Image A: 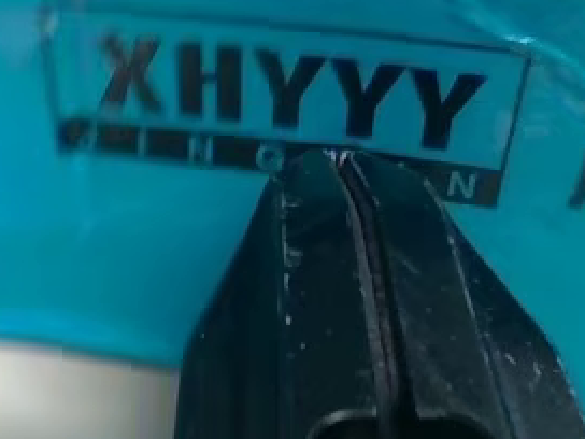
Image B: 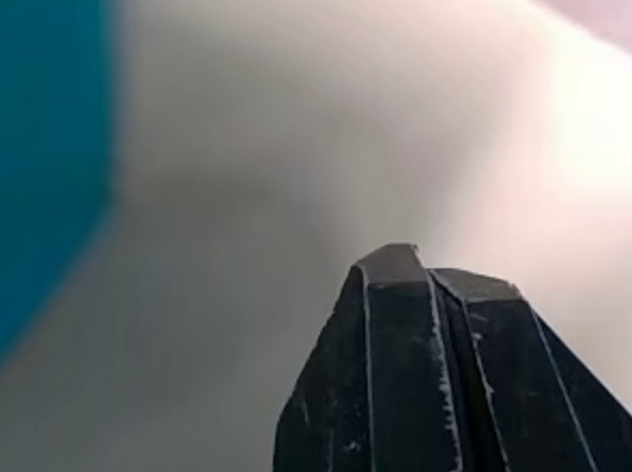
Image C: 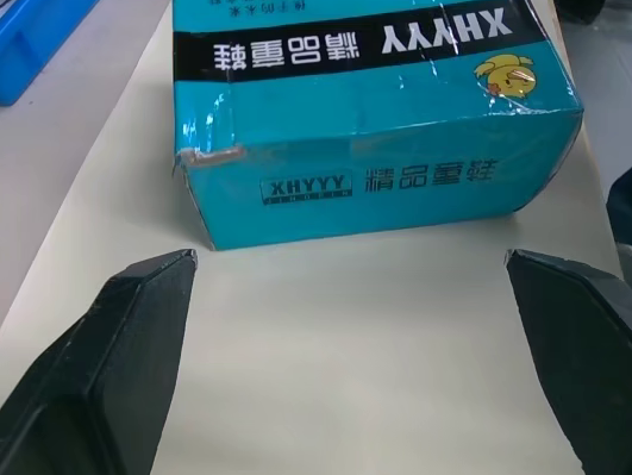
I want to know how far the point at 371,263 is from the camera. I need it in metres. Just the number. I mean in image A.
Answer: 0.075
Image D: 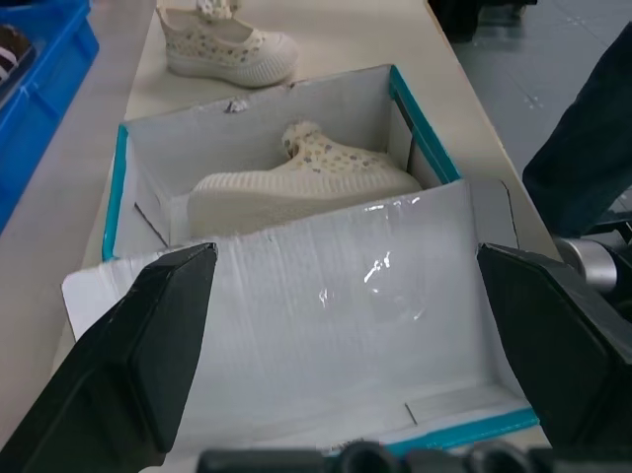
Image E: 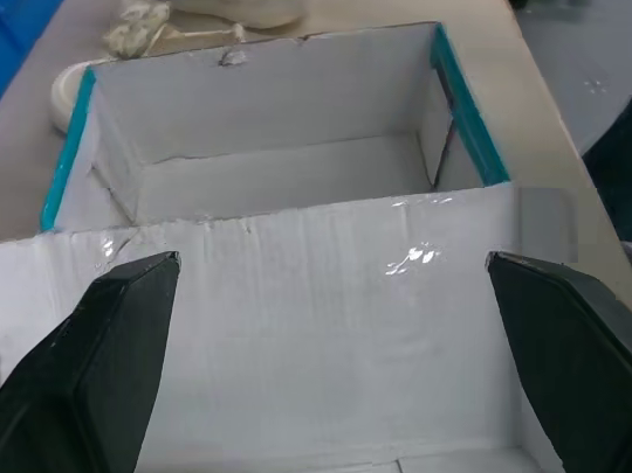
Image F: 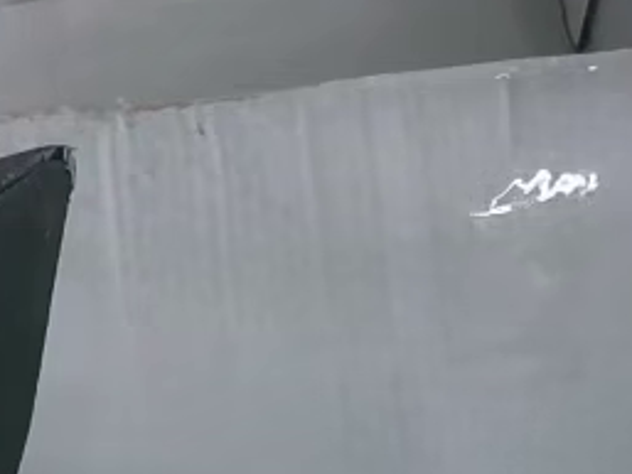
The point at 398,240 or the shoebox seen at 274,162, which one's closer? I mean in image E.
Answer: point at 398,240
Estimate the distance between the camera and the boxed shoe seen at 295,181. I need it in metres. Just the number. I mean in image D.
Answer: 0.267
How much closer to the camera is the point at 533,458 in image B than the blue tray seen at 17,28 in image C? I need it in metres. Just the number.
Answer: 0.309
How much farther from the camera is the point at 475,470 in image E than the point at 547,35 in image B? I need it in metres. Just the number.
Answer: 0.048
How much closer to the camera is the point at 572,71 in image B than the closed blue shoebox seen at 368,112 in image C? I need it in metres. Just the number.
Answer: 0.075
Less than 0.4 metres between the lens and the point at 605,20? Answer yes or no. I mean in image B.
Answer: Yes
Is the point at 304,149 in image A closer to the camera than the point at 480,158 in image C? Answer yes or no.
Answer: Yes
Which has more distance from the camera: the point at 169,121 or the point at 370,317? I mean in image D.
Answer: point at 169,121
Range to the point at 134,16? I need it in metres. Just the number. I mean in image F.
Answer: 0.346
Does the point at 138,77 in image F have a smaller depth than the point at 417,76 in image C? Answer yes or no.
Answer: No
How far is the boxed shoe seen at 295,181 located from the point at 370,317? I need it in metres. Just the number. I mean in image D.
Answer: 0.106
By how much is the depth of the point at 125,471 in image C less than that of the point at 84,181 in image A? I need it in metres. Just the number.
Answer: 0.036
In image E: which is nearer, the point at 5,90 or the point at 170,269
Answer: point at 170,269
